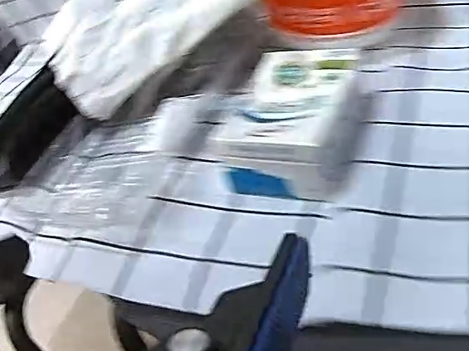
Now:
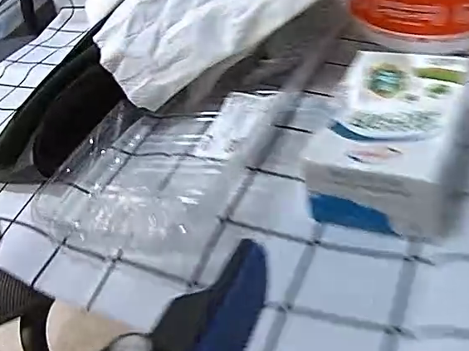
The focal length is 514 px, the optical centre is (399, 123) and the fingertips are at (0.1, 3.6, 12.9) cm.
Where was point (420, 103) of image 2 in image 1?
[316, 89]
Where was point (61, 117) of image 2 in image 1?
[30, 133]
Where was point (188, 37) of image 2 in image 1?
[127, 55]
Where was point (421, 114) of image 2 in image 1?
[315, 98]
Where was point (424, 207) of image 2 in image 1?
[312, 170]
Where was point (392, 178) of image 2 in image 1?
[282, 147]
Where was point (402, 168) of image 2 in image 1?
[290, 138]
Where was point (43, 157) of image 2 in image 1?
[15, 166]
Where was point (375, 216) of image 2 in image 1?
[277, 182]
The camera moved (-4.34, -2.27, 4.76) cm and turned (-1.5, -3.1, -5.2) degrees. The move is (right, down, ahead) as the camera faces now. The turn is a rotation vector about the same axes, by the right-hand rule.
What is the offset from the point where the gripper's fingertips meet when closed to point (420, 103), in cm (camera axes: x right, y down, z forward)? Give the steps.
In image 1: (316, 89)
Lens distortion: small
Without the rotation = (316, 89) rotated by (1.5, 3.1, 5.2) degrees = (348, 70)
Disparity in x = 348 - 420 = -72 px
Pixels from centre = 348 - 399 = -51 px
Depth = (focal length * move right - pixels from centre * move ahead) / disparity = (514 * (-4.34) - (-51) * 4.76) / (-72) = (-2230.76 - (-242.76)) / (-72) = -1988 / (-72) = 27.6 cm
Right of the camera = (x - centre x) * depth / focal length = (420 - 399) * 27.6 / 514 = 1.1 cm
Down from the camera = (y - centre y) * depth / focal length = (103 - 123) * 27.6 / 514 = -1.1 cm
From the fingertips = (right, down, depth) - fingertips = (1.1, -1.1, 27.6) - (0.1, 3.6, 12.9) = (1.0, -4.7, 14.7) cm
Would closing now pinch that exact spot? no
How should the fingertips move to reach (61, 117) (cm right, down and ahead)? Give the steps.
In image 1: (30, 133)
Lens distortion: too large to triangulate
Depth: about 26.2 cm
Right of the camera: about -20.5 cm
Down from the camera: about -0.3 cm
From the fingertips = (right, down, depth) - fingertips = (-20.5, -0.3, 26.2) - (0.1, 3.6, 12.9) = (-20.6, -3.9, 13.3) cm
Would closing now pinch that exact spot? no
